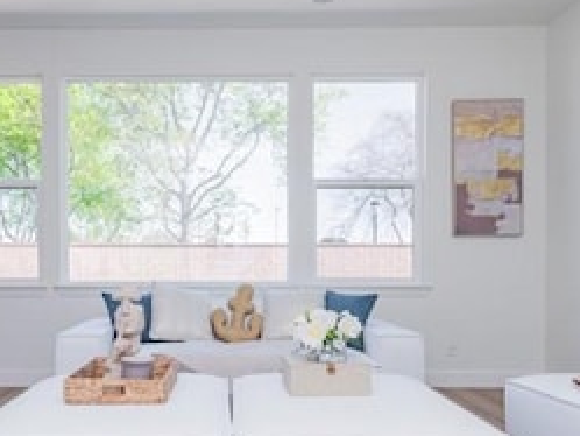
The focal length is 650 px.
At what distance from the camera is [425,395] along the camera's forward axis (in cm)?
266

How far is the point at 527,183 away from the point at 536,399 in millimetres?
2550

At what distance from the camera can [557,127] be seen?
16.9 ft

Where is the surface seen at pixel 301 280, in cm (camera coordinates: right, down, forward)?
(6, 50, 509)

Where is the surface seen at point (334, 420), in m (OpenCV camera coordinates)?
(0.14, 0.70, 2.22)

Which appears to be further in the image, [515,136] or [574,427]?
[515,136]

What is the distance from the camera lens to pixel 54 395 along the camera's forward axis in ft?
8.18

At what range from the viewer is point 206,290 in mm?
4883

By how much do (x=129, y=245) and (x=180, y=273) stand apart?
1.50 ft

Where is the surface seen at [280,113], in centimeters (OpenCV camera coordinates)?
(-10, -80, 519)

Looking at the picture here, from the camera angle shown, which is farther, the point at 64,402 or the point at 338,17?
the point at 338,17

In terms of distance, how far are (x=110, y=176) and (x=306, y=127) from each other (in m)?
1.57

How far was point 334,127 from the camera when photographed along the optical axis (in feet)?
17.2

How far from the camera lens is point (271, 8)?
471 centimetres

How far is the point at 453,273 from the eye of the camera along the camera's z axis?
17.0 feet

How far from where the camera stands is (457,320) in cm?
516

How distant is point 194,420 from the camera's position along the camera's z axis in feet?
7.24

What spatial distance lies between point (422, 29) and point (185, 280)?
8.68 ft

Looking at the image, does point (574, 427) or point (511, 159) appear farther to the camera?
point (511, 159)

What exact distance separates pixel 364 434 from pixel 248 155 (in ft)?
10.9

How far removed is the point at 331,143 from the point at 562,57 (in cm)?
174
